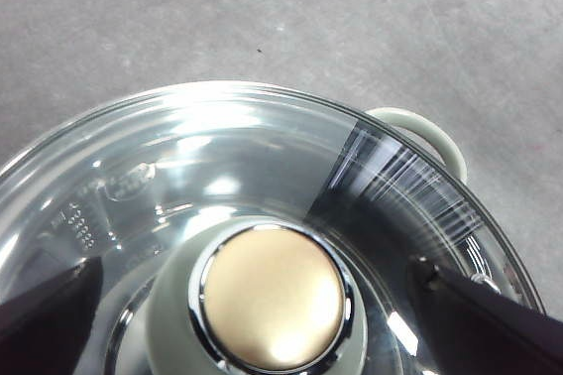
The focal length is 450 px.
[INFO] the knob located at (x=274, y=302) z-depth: 13 cm.
